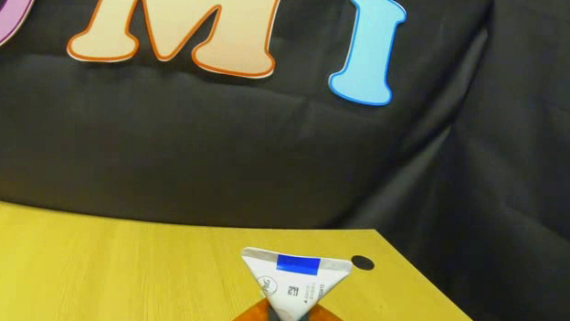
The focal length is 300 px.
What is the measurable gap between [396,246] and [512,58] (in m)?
0.68

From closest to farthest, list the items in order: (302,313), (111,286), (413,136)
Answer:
(302,313)
(111,286)
(413,136)

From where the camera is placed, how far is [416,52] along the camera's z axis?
0.57 m

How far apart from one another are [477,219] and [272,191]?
1.711 feet

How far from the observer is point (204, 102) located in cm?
47.5

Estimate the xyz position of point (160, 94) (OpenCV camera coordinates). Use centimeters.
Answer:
(-20.4, -12.5, 44.0)

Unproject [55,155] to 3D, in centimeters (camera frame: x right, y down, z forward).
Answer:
(-40.6, -2.0, 40.1)

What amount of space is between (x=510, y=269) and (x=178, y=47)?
0.98 m

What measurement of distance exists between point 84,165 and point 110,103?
135 mm

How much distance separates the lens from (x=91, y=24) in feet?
1.10

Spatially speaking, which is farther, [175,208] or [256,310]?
[175,208]

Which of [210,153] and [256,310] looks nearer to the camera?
[256,310]

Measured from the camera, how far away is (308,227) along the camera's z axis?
673 millimetres

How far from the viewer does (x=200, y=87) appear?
1.513 feet

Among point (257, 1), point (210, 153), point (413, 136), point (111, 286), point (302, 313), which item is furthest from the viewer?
point (413, 136)

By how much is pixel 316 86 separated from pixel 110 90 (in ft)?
1.20

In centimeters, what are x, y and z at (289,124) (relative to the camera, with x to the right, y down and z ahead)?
(0.7, -7.6, 54.5)

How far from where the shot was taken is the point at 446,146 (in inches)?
27.09

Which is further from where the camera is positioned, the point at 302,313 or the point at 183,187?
the point at 183,187

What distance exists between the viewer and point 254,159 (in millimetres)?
551

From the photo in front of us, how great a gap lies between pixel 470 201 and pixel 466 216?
0.04m

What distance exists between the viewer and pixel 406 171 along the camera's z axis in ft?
2.26

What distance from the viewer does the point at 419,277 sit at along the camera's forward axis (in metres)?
0.52
